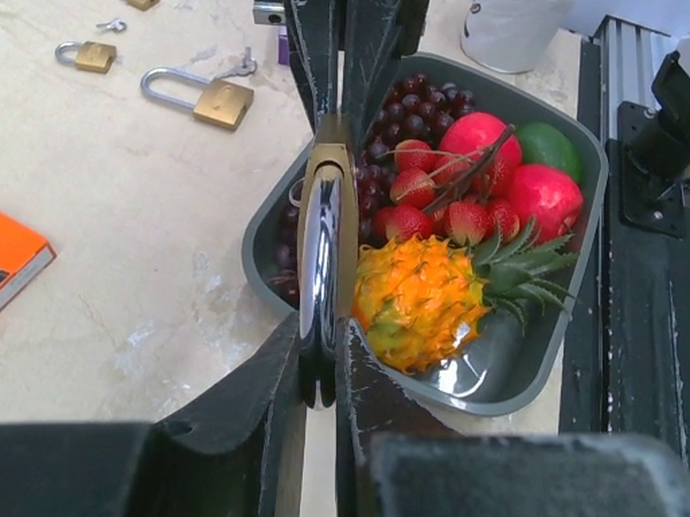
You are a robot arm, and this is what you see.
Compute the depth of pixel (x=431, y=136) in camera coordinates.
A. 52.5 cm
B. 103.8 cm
A. 52.5 cm
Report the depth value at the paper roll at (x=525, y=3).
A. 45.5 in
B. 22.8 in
B. 22.8 in
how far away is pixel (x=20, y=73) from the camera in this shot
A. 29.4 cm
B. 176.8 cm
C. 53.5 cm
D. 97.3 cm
C. 53.5 cm
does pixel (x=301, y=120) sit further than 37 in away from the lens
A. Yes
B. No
B. No
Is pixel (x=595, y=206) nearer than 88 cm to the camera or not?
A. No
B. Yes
B. Yes
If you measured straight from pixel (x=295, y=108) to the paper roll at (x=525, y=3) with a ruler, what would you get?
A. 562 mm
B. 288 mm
B. 288 mm
